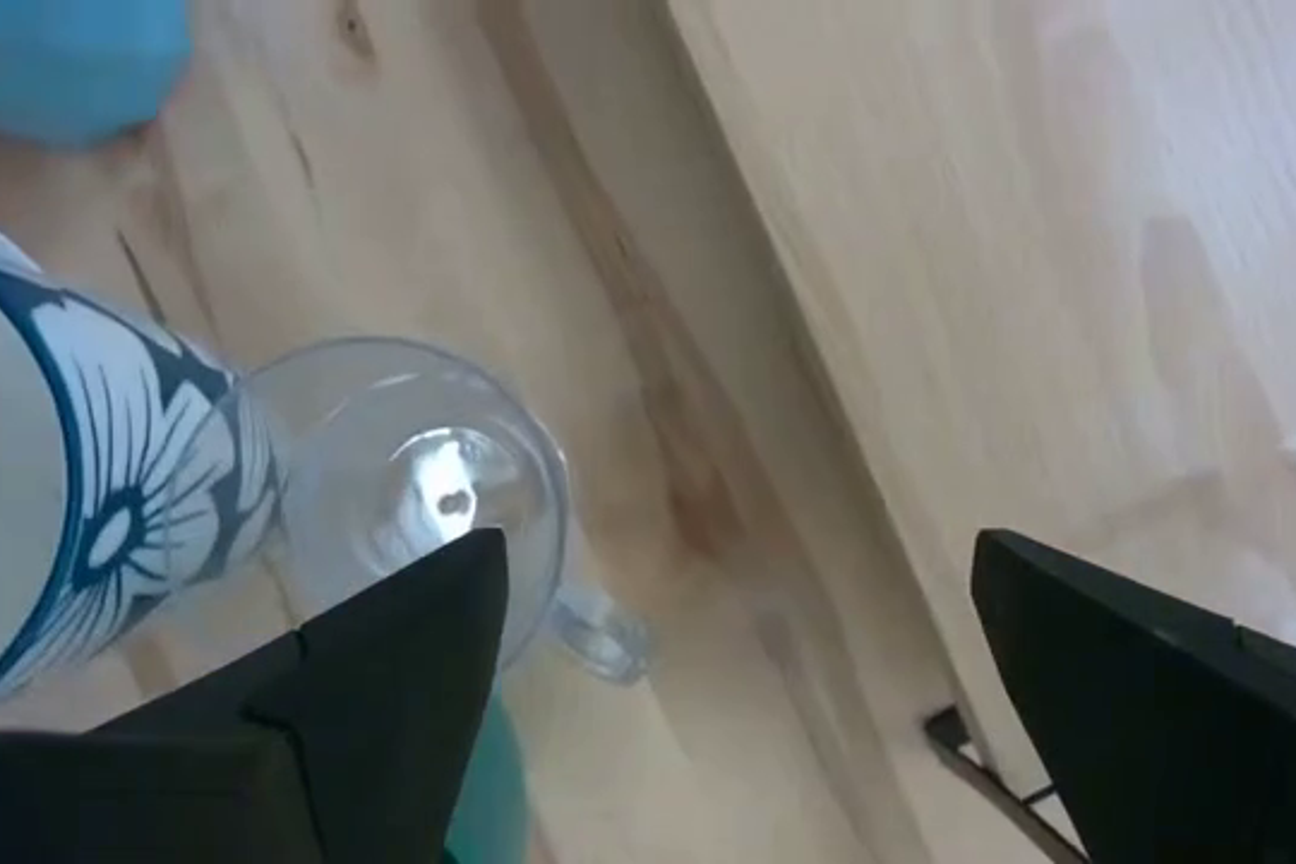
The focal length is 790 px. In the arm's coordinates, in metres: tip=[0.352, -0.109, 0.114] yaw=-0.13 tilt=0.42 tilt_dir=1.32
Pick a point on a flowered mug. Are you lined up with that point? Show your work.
Flowered mug: pixel (73, 481)
Where the gripper would land: (704, 516)
Gap right in the picture ~ -0.107 m
Gap up in the picture ~ 0.011 m
Picture right, in the arm's axes = (cos(yaw), sin(yaw)) = (cos(-0.13), sin(-0.13)) = (0.992, -0.130)
Picture up, in the arm's axes = (-sin(yaw), cos(yaw)) = (0.130, 0.992)
Move = gap right * picture right + gap up * picture up = -0.107 * (0.992, -0.130) + 0.011 * (0.130, 0.992) = (-0.105, 0.025) m
New position = tip + move = (0.352, -0.109) + (-0.105, 0.025) = (0.247, -0.084) m
Distance to move = sqrt((-0.105)**2 + 0.025**2) = 0.108 m
Lined up (within 0.02 m)? 0.108 >= 0.02, so no
